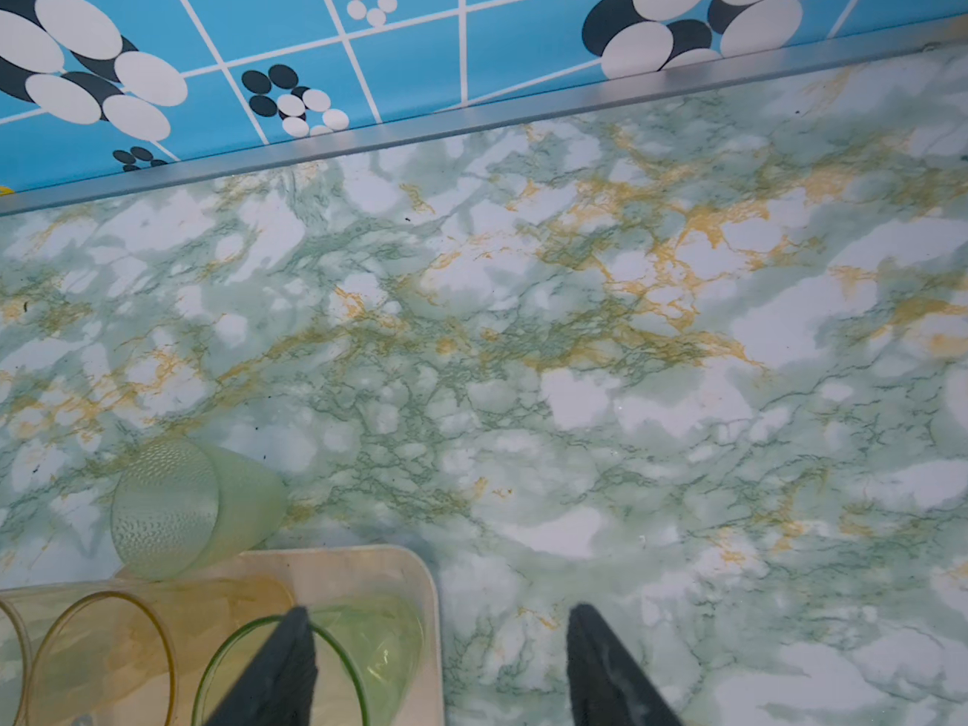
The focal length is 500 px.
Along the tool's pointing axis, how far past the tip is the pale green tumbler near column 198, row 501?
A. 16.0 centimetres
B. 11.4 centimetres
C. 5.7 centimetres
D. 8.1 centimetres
A. 16.0 centimetres
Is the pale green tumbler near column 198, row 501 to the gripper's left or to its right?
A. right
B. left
B. left
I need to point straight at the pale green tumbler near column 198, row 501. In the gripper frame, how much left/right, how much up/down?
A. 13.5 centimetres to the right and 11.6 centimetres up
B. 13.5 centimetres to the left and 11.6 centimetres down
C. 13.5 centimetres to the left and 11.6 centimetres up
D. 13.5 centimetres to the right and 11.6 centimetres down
B. 13.5 centimetres to the left and 11.6 centimetres down
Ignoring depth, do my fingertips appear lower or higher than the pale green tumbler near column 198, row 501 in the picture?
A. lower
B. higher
A. lower
